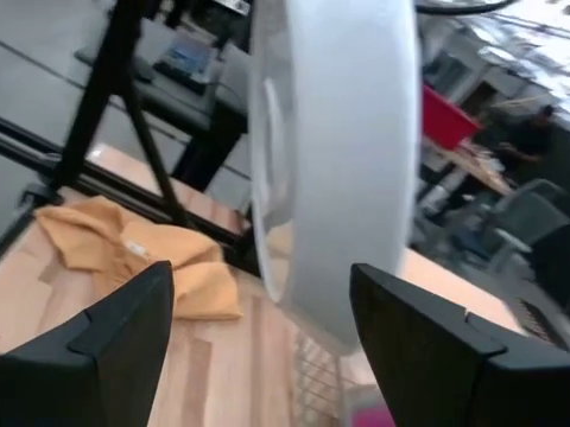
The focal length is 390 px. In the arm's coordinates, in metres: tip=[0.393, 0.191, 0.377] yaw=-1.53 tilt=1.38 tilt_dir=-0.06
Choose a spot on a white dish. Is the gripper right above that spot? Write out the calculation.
White dish: at (331, 154)
Going straight down, the gripper lands: below the picture
Error right in the picture ≈ 0.010 m
Error up in the picture ≈ 0.039 m
Picture right, in the arm's axes = (cos(yaw), sin(yaw)) = (cos(-1.53), sin(-1.53)) = (0.041, -0.999)
Picture up, in the arm's axes = (-sin(yaw), cos(yaw)) = (0.999, 0.041)
Move = error right × picture right + error up × picture up = 0.010 × (0.041, -0.999) + 0.039 × (0.999, 0.041) = (0.039, -0.008) m
New position = tip + move = (0.393, 0.191) + (0.039, -0.008) = (0.432, 0.183) m
Length of the move = √(0.039² + (-0.008)²) = 0.040 m
Lined up (within 0.02 m)? 0.040 ≥ 0.02, so no
